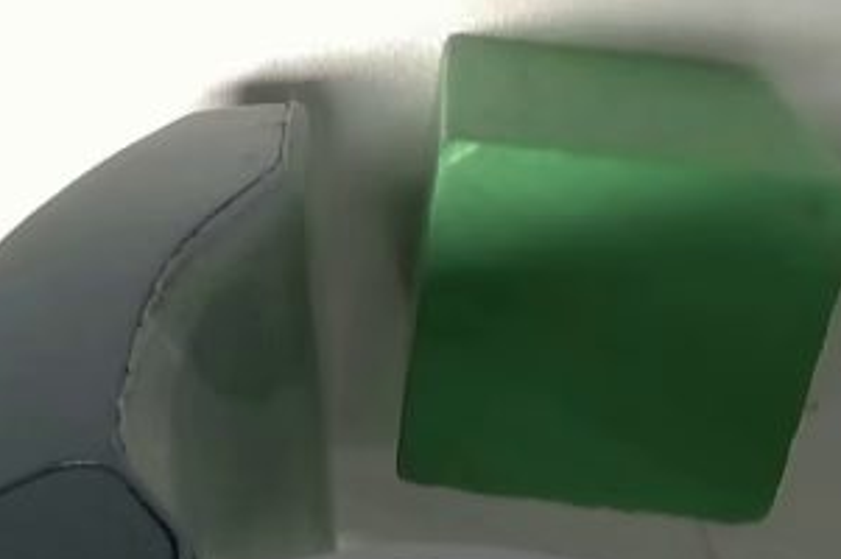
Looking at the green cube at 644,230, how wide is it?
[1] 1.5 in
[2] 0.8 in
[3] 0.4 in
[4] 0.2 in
1
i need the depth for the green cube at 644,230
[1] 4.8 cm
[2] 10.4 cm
2
